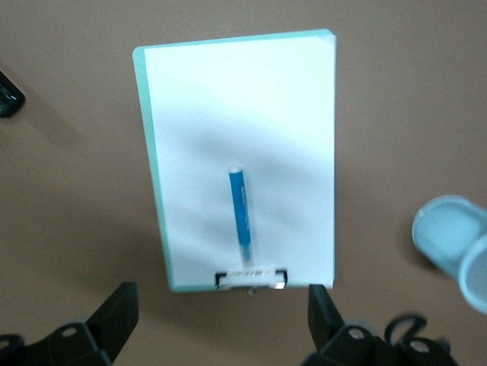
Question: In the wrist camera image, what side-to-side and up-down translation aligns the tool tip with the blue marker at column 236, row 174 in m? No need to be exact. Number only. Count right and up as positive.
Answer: [+0.00, +0.05]

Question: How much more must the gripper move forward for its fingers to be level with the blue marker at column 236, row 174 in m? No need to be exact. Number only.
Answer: 0.19

